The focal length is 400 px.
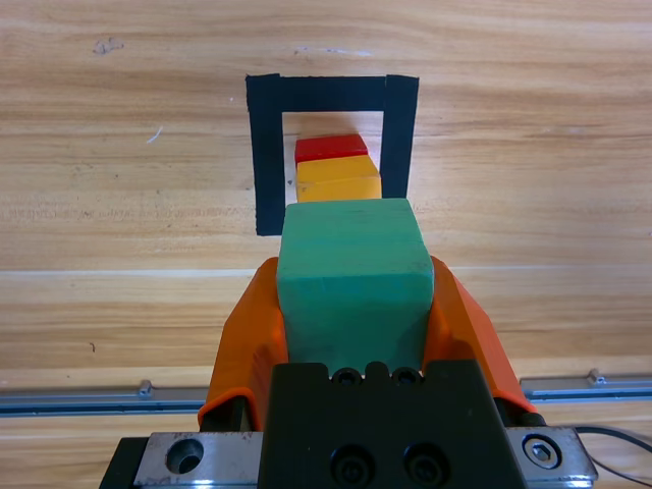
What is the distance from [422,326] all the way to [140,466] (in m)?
0.075

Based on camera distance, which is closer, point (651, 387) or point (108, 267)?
point (108, 267)

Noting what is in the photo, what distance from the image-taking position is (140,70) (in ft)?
0.754

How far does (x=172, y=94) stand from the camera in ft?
0.775

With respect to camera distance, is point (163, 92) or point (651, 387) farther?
point (651, 387)

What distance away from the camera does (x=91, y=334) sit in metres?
0.312

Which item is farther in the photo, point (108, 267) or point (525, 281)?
point (525, 281)

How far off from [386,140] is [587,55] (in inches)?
5.01

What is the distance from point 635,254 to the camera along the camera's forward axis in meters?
0.300

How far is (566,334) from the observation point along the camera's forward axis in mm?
332

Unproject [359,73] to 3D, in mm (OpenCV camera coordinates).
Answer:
(20, -103, 236)

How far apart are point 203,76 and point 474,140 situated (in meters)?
0.171

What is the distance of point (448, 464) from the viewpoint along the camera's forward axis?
60 mm

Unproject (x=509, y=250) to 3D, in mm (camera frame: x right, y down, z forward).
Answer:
(136, 2, 294)

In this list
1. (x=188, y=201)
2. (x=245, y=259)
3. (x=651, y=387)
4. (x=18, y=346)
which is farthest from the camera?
(x=651, y=387)

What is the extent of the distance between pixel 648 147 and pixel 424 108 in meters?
0.155

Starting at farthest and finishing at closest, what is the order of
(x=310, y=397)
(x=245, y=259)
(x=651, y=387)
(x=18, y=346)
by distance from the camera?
1. (x=651, y=387)
2. (x=18, y=346)
3. (x=245, y=259)
4. (x=310, y=397)

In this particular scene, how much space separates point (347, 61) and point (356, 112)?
0.029 metres

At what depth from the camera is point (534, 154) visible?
0.262m

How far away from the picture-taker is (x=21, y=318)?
11.89 inches

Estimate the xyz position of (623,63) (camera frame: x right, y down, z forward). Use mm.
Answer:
(180, -111, 239)

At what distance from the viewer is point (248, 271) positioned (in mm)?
292

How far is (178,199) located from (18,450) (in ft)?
1.001
